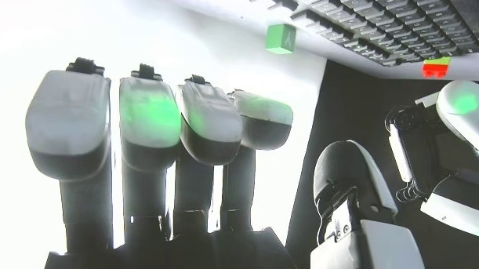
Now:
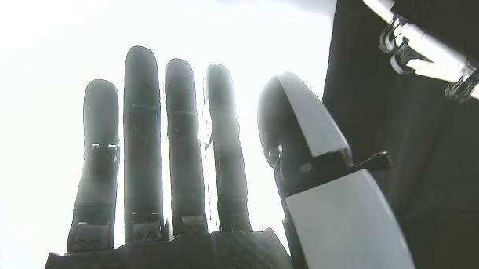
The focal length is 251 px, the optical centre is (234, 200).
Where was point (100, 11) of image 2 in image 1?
[111, 61]
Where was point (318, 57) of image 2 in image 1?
[304, 116]
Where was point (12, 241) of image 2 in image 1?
out of view
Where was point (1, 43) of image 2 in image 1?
[18, 78]
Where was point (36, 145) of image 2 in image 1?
[33, 169]
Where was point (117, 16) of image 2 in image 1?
[126, 66]
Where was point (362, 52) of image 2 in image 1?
[344, 115]
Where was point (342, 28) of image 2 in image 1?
[327, 93]
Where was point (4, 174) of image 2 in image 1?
out of view
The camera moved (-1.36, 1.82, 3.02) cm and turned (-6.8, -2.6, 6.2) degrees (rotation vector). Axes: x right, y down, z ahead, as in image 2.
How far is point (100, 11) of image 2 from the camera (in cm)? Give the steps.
Same point in image 1: (111, 61)
Lens distortion: too large to triangulate
Depth ≈ 28.7 cm
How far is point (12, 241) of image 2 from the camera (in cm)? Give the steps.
Same point in image 1: out of view, so can't triangulate
Depth ≈ 34.9 cm
